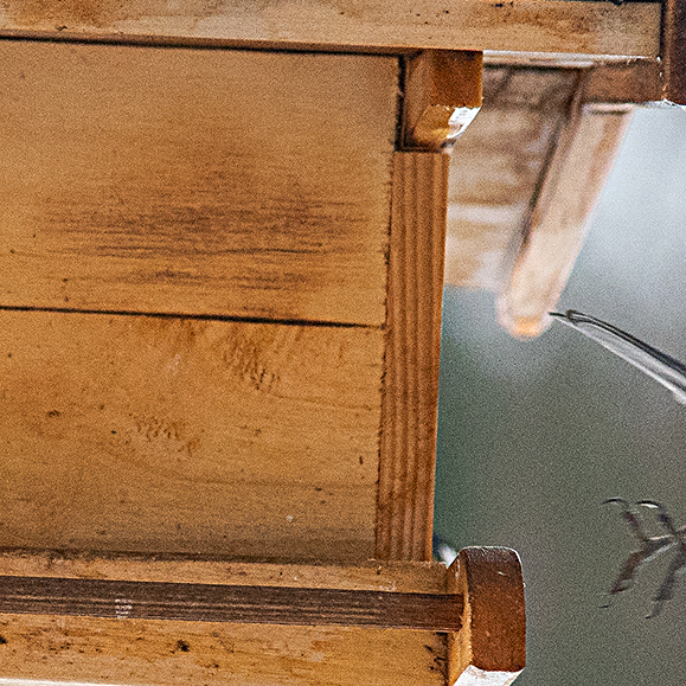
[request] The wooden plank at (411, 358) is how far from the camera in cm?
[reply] around 49.0 centimetres
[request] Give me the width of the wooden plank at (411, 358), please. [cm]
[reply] around 1.2 centimetres
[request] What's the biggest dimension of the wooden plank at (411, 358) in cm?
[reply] around 9.0 centimetres
